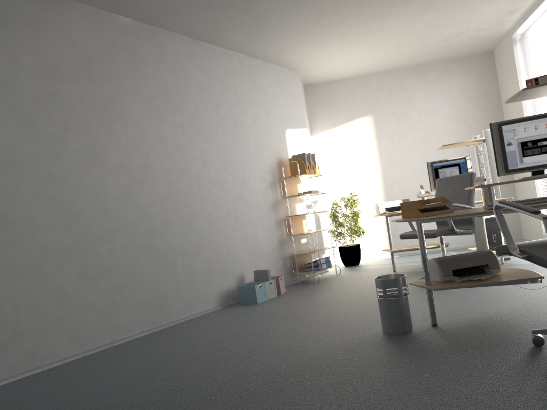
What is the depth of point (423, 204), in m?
3.299
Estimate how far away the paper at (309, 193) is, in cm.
637.5
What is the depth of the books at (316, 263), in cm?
626.4
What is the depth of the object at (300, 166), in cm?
626.6
